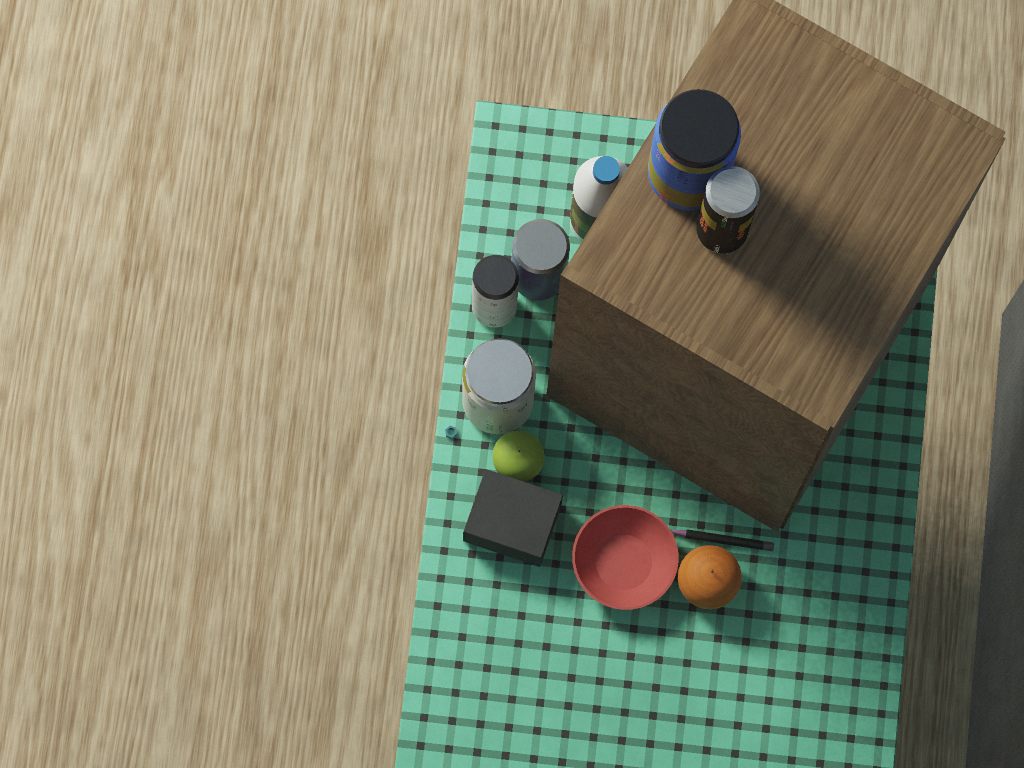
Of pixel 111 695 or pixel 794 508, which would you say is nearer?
pixel 794 508

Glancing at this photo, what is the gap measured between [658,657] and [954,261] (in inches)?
42.35

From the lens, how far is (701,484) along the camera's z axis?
3.791 meters

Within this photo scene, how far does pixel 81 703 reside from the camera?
443.1 cm

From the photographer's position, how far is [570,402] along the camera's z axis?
3.789 meters

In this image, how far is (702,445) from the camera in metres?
3.624

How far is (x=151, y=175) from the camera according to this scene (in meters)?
4.611

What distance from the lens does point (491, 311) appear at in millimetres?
3771

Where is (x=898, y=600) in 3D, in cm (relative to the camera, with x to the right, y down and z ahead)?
(44.6, 25.0, 377.7)

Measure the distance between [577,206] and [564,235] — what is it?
4.2cm

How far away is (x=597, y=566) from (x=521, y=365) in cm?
26.3

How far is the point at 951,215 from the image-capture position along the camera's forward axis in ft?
10.966

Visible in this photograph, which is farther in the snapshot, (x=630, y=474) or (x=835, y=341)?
(x=630, y=474)

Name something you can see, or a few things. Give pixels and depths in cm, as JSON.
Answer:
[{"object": "can", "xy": [540, 258], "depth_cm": 374.0}]

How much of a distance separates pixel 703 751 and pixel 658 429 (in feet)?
1.236

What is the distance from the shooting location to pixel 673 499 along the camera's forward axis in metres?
3.801

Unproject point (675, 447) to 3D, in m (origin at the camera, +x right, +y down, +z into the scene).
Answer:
(0.185, 0.072, 3.701)

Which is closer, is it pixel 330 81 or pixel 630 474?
pixel 630 474
